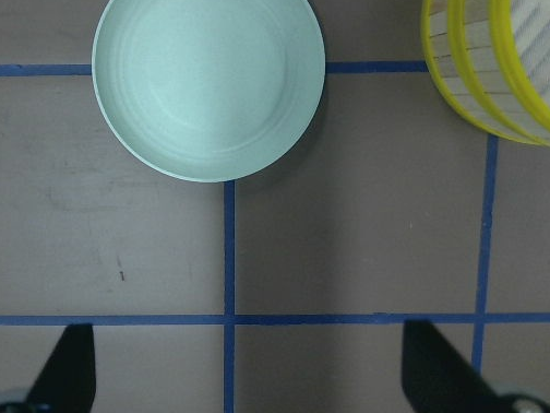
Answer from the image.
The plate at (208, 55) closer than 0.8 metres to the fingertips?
Yes
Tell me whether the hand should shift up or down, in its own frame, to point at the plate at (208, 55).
Up
